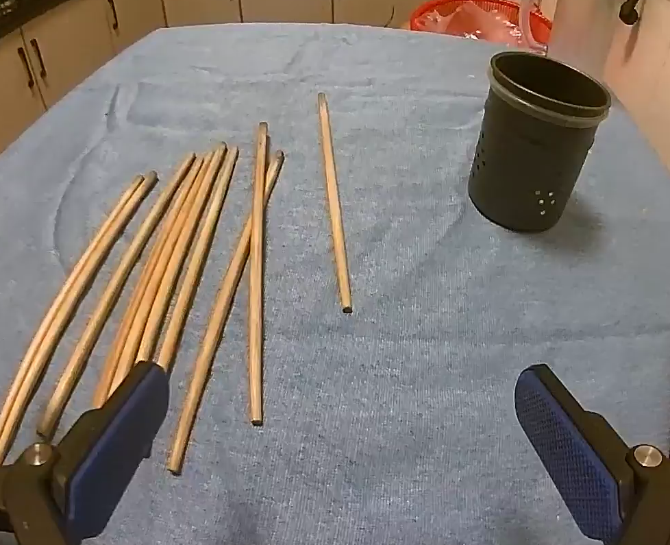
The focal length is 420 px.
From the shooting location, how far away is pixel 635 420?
17.4 cm

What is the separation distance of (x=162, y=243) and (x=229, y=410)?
123 millimetres

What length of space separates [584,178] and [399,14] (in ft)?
4.241

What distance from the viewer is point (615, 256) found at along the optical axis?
9.89 inches

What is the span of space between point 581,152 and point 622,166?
0.536 feet

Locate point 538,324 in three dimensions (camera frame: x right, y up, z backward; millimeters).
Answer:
(115, -31, -218)

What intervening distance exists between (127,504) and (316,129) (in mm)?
307

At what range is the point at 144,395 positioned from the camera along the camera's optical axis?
0.304ft

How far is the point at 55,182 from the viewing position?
30.3 centimetres

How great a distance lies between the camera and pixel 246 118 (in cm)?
35.9

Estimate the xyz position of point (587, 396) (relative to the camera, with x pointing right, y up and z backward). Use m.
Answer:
(0.132, -0.068, -0.187)

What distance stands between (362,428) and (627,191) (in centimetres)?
30.5

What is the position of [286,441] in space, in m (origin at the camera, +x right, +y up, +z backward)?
(-0.022, -0.076, -0.179)

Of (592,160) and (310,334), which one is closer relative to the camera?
(310,334)

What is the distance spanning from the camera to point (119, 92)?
41.2 cm

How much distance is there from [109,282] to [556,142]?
0.279m

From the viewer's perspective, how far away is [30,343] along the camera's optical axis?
20.2 cm

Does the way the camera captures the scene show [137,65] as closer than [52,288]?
No

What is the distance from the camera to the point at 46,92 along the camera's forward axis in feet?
3.121

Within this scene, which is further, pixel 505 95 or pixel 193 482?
pixel 505 95

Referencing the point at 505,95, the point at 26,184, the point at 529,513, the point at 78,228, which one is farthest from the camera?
the point at 26,184

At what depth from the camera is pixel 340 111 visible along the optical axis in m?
0.365

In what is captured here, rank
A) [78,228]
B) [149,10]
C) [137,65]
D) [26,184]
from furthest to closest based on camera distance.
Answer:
[149,10]
[137,65]
[26,184]
[78,228]
